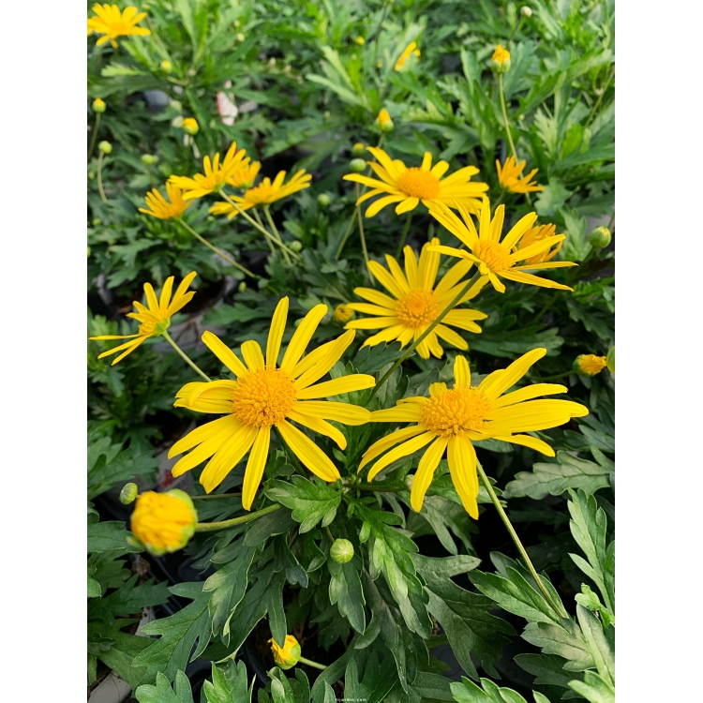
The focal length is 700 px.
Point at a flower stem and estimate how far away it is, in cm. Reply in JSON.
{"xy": [517, 540], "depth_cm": 15.6}
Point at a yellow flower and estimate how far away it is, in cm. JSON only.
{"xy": [470, 426], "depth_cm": 16.9}
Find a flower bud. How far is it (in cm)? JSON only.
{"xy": [164, 520], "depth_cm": 14.6}
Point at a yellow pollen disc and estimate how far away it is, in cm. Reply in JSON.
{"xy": [456, 411], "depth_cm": 16.9}
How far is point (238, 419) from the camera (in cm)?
17.2
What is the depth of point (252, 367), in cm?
17.9
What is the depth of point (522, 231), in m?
0.182
